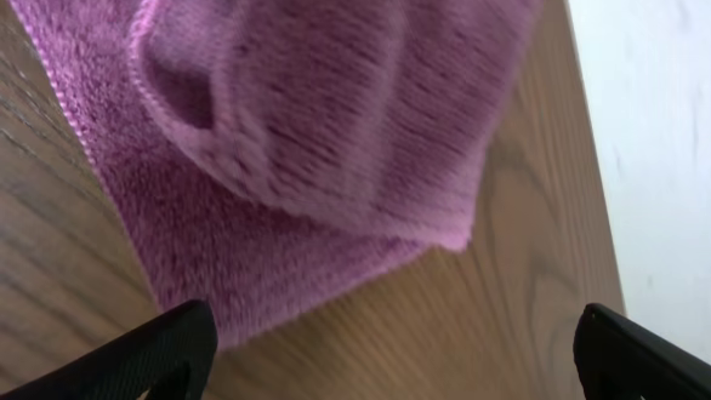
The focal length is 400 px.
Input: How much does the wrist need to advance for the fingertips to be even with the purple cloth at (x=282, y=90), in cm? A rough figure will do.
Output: 4
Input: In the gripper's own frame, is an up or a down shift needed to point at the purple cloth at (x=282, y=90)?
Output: up
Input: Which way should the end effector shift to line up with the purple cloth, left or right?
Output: left
